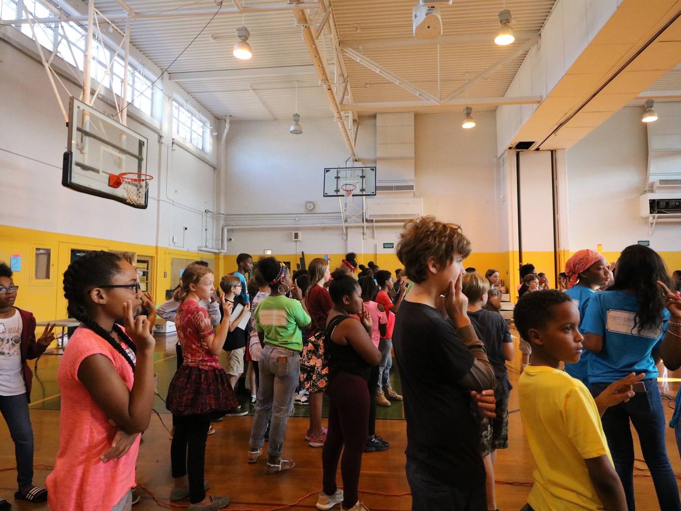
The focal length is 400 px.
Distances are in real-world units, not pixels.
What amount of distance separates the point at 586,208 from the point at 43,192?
13309 millimetres

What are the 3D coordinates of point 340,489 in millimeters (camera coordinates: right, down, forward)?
(6, 1570, 2676)

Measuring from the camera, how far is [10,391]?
8.24ft

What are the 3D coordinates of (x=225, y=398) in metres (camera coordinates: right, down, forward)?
(-0.70, 0.88, 2.49)

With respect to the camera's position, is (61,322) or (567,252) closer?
(61,322)

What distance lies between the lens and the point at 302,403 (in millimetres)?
4616

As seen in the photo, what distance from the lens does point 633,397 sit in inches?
71.2

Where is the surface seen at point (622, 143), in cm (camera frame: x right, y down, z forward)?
(841, -333, 1151)

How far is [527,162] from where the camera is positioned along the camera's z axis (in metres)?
10.9

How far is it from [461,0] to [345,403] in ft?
25.1

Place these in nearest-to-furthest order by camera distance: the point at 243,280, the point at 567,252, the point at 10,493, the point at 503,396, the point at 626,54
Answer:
the point at 503,396, the point at 10,493, the point at 243,280, the point at 626,54, the point at 567,252

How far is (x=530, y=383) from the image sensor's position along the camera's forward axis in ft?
4.26

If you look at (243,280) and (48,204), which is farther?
(48,204)

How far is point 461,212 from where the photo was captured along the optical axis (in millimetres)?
12238

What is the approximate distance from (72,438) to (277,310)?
1825mm

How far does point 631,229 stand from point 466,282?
11707 mm

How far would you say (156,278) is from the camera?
10301 millimetres

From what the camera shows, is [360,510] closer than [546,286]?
Yes

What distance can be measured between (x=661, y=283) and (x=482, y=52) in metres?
8.72

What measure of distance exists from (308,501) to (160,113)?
1039 cm

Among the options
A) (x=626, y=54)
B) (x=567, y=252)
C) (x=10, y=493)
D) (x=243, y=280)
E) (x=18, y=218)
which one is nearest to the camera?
(x=10, y=493)

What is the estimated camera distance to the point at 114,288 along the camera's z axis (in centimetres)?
134

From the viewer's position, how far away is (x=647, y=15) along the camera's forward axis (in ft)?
15.7
